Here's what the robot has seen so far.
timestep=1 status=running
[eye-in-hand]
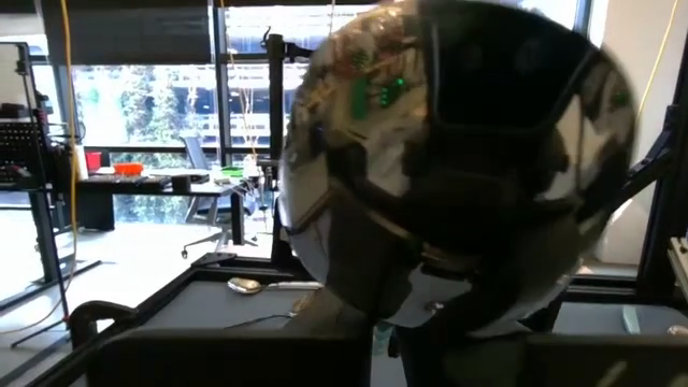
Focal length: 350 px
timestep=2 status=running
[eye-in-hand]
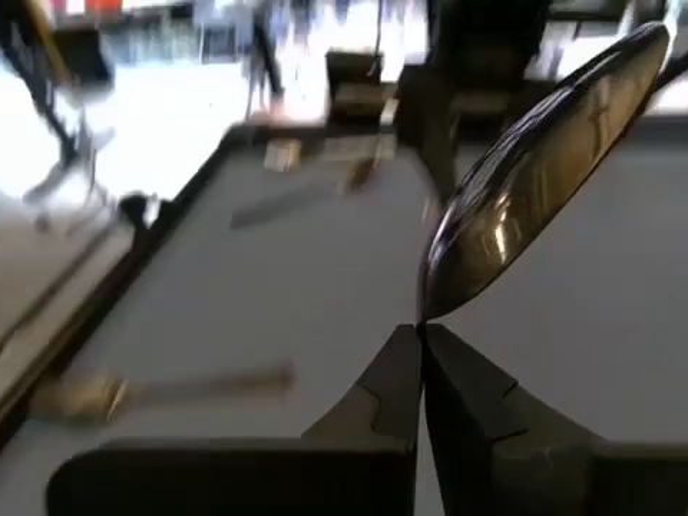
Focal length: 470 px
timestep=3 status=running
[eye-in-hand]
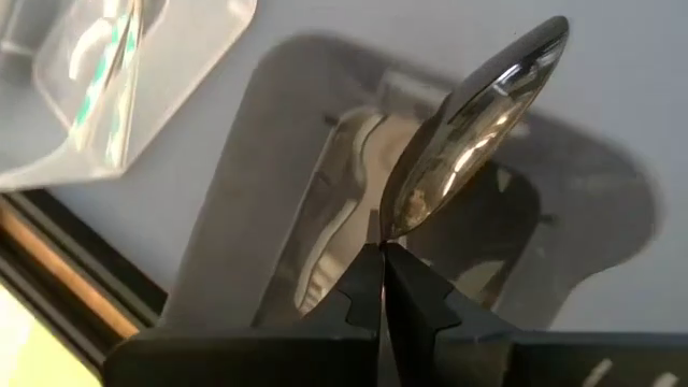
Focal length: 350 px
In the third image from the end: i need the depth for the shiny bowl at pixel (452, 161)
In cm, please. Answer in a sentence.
It's about 6 cm away.
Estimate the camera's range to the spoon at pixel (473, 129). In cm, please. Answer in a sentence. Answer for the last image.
It's about 9 cm away.
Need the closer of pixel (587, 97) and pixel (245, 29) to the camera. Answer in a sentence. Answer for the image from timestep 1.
Pixel (587, 97) is closer to the camera.
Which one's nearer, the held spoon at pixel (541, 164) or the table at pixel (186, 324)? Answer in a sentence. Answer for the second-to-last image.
That's the held spoon.
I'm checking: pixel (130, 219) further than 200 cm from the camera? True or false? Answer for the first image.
true
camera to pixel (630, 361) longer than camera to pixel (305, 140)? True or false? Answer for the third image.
false
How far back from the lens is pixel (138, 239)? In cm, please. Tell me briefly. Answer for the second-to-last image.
Somewhere near 54 cm.
